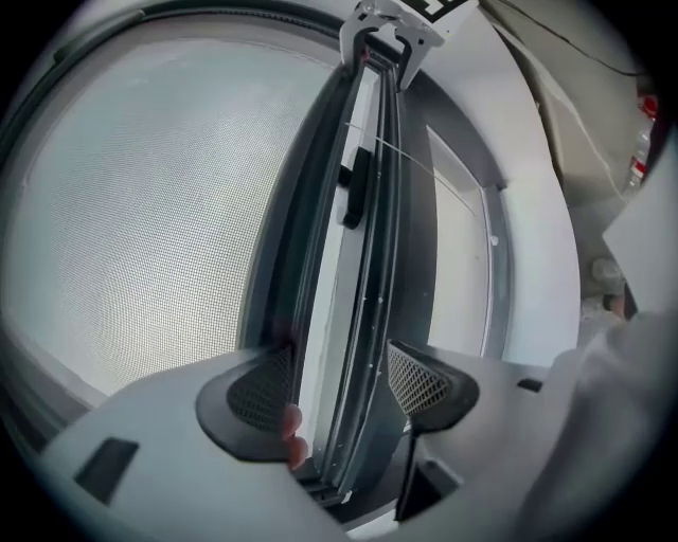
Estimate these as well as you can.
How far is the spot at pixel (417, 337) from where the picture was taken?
161 mm from the camera.

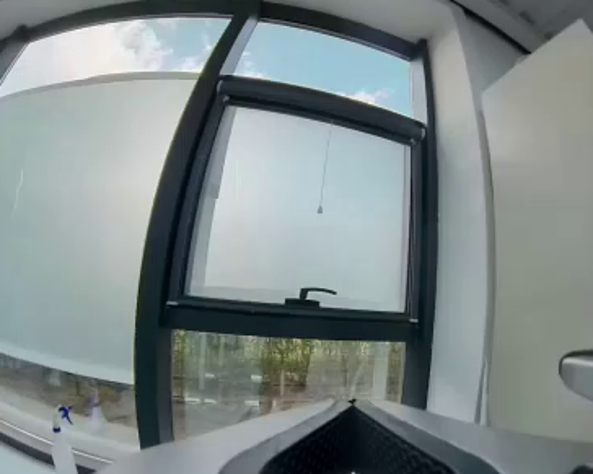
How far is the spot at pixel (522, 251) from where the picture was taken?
442 mm from the camera.

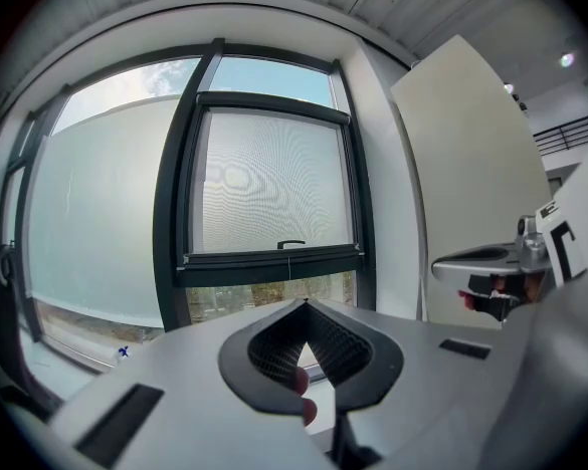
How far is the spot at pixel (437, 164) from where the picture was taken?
361 mm from the camera.

